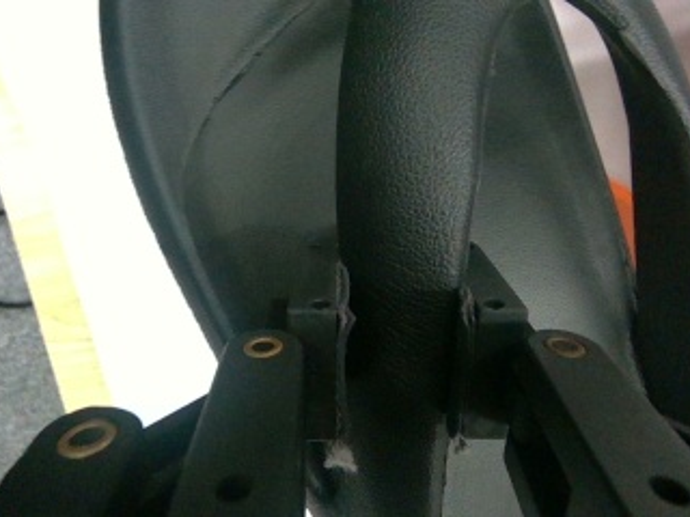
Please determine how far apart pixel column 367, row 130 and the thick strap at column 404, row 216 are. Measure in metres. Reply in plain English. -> Straight line: 0.016 meters.
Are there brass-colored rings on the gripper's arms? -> Yes, there are brass-colored rings on the gripper's arms.
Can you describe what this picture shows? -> A black robotic gripper has its jaws on either side of a thick, dark, leather-like strap, with a larger dark leathery item behind it.
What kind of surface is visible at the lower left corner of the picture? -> Grey carpeted floor
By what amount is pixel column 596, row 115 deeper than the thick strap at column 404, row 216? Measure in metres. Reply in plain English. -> Around 0.188 meters deeper.
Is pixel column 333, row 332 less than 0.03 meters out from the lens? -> no
